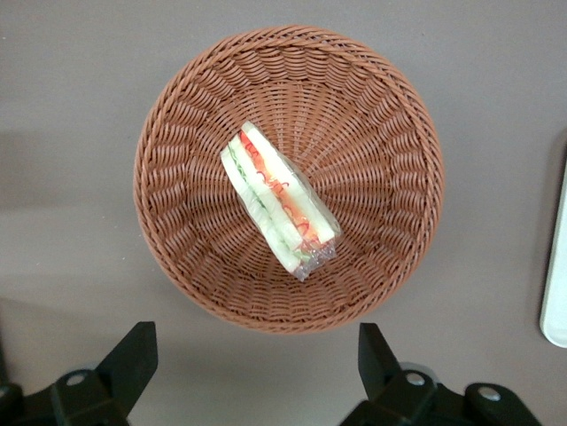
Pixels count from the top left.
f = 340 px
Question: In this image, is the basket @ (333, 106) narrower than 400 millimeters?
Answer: Yes

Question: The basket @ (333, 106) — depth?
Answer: About 34.3 centimeters

